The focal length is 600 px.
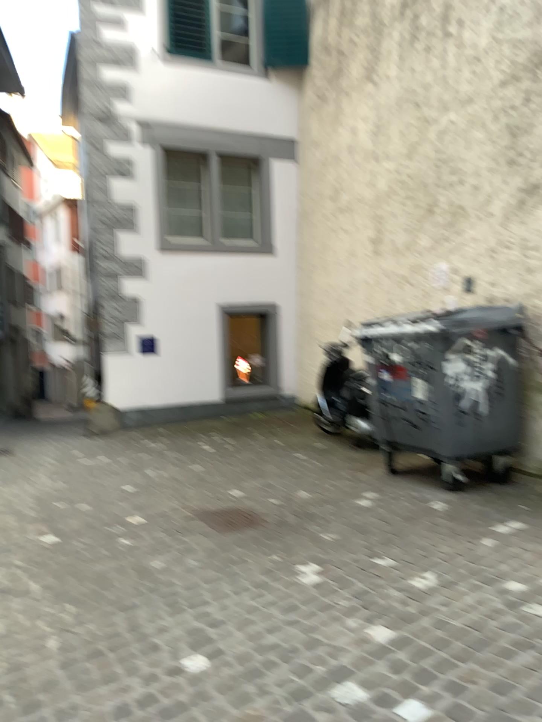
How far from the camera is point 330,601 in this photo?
2.85 m

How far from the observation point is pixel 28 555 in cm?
372

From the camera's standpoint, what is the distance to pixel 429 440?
178 inches

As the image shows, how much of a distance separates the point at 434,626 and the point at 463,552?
826 millimetres

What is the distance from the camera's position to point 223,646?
2.53 metres

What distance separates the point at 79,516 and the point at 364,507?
2.07 meters

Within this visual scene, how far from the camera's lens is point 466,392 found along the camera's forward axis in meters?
4.28

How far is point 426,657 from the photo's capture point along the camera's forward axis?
7.52 feet

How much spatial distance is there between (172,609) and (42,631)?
0.62 metres

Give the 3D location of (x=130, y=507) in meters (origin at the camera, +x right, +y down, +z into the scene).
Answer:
(-1.07, 1.18, 4.56)

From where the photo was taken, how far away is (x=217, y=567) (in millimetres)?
3395

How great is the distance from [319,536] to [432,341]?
1640mm

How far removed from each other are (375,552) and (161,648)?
1.32 metres

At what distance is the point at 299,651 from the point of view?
2.40 meters

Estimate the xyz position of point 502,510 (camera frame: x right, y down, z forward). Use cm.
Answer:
(152, 103, 391)

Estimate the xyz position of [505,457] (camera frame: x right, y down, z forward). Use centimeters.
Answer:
(171, 75, 433)

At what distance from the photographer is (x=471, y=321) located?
4324 mm
